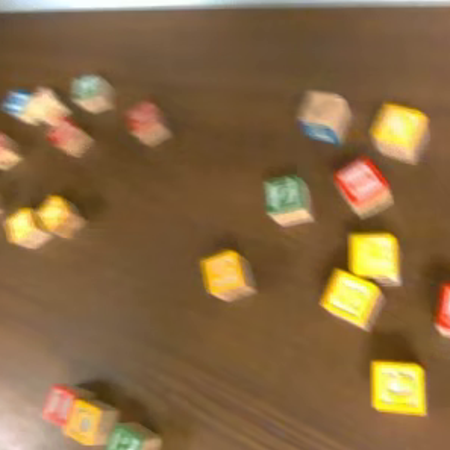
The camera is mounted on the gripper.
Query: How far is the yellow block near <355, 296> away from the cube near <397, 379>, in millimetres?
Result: I get 61 millimeters.
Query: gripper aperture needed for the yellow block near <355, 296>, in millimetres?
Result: The yellow block near <355, 296>: about 37 millimeters.
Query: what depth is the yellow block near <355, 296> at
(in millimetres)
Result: I'd say 354 millimeters.
